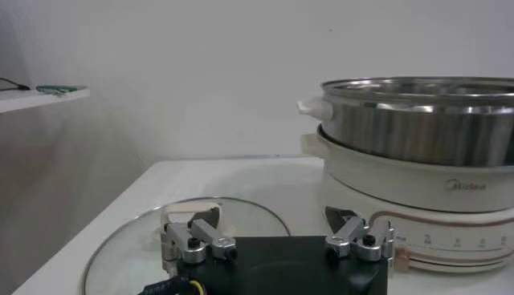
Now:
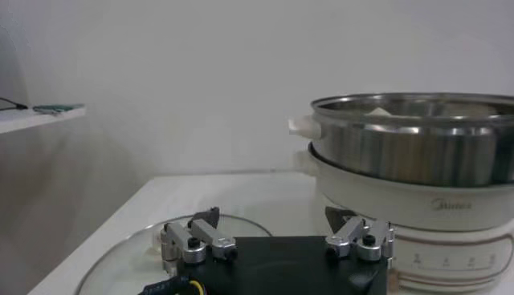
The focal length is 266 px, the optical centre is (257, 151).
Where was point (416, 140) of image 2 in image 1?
[429, 118]
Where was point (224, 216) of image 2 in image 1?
[230, 199]
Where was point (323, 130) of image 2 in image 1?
[334, 110]
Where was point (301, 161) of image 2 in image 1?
[310, 143]
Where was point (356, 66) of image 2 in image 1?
[364, 51]
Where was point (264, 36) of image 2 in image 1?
[271, 18]
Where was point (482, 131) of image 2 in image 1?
[499, 109]
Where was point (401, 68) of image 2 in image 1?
[411, 53]
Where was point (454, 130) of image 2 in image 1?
[470, 108]
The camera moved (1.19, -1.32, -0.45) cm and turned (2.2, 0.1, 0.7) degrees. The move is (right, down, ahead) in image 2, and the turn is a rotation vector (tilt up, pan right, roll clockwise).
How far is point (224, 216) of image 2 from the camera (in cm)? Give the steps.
Match in image 1: (230, 199)
Lens distortion: small
Corrected for the turn = (230, 199) rotated by (-2.2, -0.1, -0.7) degrees = (230, 210)
Disparity in x = 230 - 224 = 6 px, too small to triangulate
Estimated depth ~ 52.6 cm
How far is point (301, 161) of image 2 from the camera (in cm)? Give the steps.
Match in image 1: (310, 143)
Lens distortion: small
Corrected for the turn = (310, 143) rotated by (-2.2, -0.1, -0.7) degrees = (309, 153)
Disparity in x = 309 - 301 = 8 px, too small to triangulate
Estimated depth ~ 42.2 cm
